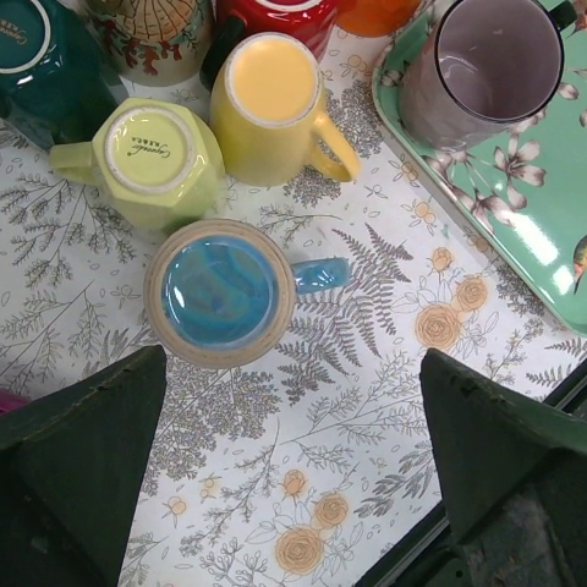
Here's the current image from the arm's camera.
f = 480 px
the pink mug at 486,70 depth along approach from the gripper tips ... 29.9 cm.
the pink mug at 486,70 L/R of the gripper ... Right.
the tray at 586,177 approach-axis distance ahead of gripper ... 26.4 cm.
required lateral move for the tray at 586,177 ... Right.
